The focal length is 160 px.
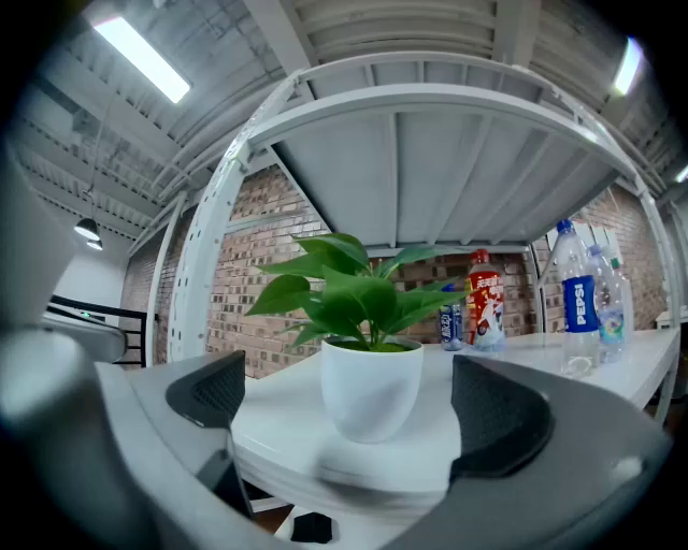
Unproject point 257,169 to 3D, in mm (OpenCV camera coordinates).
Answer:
(-820, -988, 1247)

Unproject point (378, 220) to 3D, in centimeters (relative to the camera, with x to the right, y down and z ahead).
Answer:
(10.9, -17.8, 51.0)

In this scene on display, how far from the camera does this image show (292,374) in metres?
0.314

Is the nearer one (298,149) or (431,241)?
(298,149)

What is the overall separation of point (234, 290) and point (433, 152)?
118.4 cm

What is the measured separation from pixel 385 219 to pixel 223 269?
3.823ft

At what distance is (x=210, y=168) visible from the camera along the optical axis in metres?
1.647

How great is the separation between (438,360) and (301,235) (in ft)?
2.813

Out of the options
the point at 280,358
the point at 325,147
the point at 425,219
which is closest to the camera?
the point at 325,147

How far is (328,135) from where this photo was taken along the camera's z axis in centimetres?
23.1

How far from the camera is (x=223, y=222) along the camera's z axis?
0.563ft

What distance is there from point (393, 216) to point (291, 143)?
0.337 m

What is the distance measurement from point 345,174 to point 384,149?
100 millimetres

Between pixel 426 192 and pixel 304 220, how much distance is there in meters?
0.727

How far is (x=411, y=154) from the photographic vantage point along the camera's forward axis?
0.859ft

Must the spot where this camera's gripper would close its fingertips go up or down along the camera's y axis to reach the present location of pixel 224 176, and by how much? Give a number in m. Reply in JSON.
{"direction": "up", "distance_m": 0.190}

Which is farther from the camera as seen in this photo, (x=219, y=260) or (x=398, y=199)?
(x=219, y=260)

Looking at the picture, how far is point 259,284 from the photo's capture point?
89.7cm

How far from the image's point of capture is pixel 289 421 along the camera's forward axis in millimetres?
147

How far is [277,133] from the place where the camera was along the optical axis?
0.193m

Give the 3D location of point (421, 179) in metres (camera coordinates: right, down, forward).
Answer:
(0.177, -0.222, 0.326)

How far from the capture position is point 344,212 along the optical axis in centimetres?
46.6

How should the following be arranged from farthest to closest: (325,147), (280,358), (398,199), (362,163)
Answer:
(280,358)
(398,199)
(362,163)
(325,147)

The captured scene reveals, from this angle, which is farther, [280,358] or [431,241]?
[280,358]

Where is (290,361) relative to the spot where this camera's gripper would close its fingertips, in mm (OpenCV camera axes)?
(-266, 379, 627)

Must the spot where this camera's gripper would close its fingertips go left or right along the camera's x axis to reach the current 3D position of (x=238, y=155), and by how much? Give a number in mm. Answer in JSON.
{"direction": "left", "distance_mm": 152}

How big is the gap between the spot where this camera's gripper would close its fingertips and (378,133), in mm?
325
